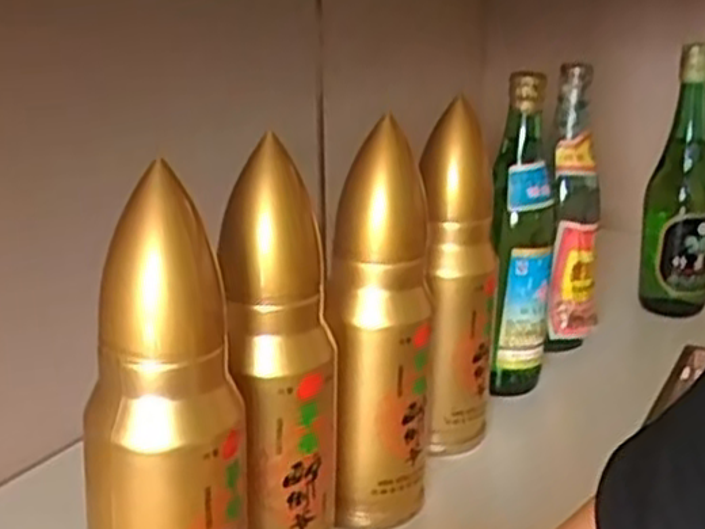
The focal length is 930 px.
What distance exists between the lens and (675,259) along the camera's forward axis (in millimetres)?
910

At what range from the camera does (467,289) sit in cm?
62.4

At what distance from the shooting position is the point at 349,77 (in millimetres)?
975

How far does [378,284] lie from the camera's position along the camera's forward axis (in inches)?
20.83

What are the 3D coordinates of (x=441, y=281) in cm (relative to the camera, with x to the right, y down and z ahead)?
(6.0, 1.1, 62.6)

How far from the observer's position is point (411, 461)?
56.5 centimetres

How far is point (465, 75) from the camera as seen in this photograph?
3.888ft

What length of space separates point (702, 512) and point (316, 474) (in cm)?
25.6

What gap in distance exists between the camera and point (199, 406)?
395mm

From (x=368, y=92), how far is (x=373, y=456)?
558mm

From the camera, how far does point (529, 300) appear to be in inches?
28.65

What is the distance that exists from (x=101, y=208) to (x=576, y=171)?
17.50 inches

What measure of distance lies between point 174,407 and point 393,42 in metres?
0.718

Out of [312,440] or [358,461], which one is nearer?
[312,440]

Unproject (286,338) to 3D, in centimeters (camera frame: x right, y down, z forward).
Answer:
(-3.3, 3.7, 46.2)

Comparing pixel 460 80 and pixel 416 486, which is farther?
pixel 460 80

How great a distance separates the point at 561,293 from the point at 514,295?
0.113m

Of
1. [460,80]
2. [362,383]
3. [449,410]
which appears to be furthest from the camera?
[460,80]

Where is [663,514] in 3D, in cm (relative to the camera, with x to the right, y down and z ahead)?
(9.5, 7.7, 28.4)

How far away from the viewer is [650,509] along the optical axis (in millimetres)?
291

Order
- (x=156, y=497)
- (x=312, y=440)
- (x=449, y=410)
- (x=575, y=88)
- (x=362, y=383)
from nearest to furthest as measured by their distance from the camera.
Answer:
(x=156, y=497)
(x=312, y=440)
(x=362, y=383)
(x=449, y=410)
(x=575, y=88)

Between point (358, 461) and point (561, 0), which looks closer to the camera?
point (358, 461)

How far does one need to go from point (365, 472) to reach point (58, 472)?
21.2 centimetres
